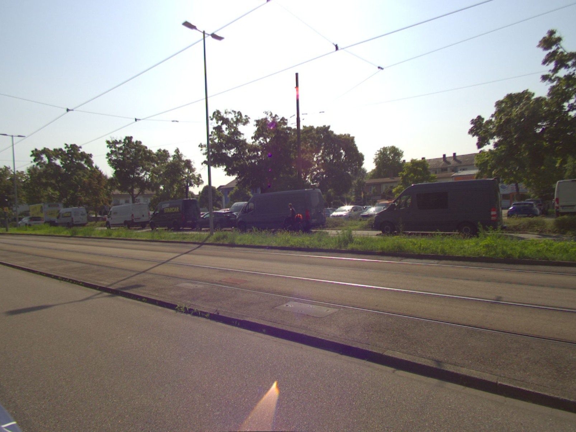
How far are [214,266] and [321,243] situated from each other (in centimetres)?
421

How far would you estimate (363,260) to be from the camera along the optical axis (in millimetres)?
9632

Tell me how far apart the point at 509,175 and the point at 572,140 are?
24.0 metres

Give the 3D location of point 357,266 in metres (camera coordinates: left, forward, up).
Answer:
(-1.67, 8.85, -1.19)

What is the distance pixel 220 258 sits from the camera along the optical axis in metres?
10.6

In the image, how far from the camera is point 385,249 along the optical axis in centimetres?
1079

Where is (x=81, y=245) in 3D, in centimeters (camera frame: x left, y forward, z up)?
(977, 1638, -137)

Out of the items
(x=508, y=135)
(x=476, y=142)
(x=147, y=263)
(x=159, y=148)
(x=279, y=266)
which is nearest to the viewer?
(x=279, y=266)

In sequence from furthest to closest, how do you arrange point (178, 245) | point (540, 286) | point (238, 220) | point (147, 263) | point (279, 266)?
point (238, 220) → point (178, 245) → point (147, 263) → point (279, 266) → point (540, 286)

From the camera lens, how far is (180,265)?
376 inches

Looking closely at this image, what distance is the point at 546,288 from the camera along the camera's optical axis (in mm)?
6086

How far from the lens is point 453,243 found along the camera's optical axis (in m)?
10.1

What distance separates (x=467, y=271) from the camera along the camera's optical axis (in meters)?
7.81

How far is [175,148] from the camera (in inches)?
1318

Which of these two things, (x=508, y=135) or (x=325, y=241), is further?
(x=508, y=135)

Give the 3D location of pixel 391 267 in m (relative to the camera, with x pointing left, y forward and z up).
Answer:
(-2.40, 8.51, -1.16)

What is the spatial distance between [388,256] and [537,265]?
129 inches

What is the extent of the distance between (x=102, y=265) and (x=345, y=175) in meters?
43.5

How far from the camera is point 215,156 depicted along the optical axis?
26.3 metres

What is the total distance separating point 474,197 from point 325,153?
3460 centimetres

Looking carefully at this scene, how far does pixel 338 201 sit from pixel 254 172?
3917 cm

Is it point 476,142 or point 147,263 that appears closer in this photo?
point 147,263

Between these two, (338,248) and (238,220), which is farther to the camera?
(238,220)
